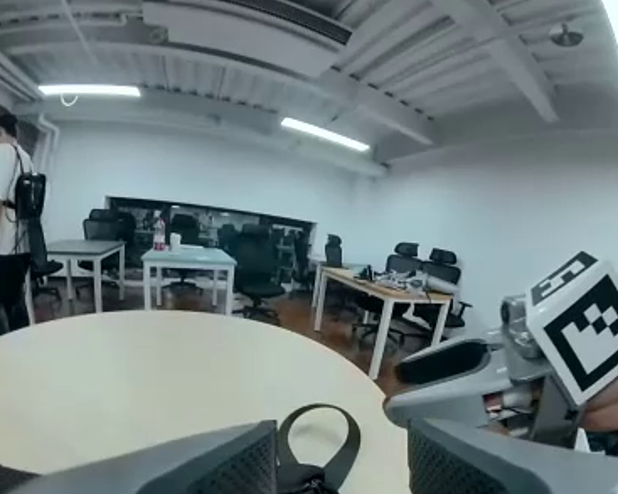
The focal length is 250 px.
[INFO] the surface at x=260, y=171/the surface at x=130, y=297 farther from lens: the surface at x=260, y=171
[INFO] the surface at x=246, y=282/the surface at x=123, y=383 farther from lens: the surface at x=246, y=282
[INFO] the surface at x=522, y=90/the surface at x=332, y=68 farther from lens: the surface at x=332, y=68
